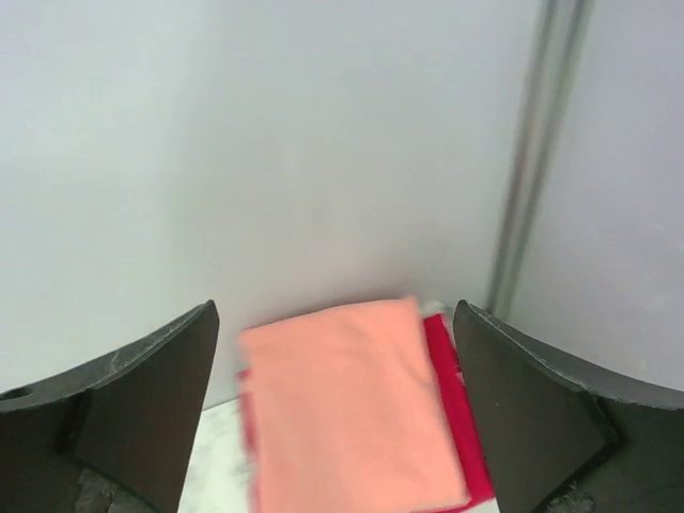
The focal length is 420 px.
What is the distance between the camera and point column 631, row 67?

28.0 centimeters

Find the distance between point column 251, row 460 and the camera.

47.6 centimeters

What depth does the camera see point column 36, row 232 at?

32.7 centimeters

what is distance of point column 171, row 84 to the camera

28.4 centimeters

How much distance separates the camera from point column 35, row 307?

38.0 centimeters

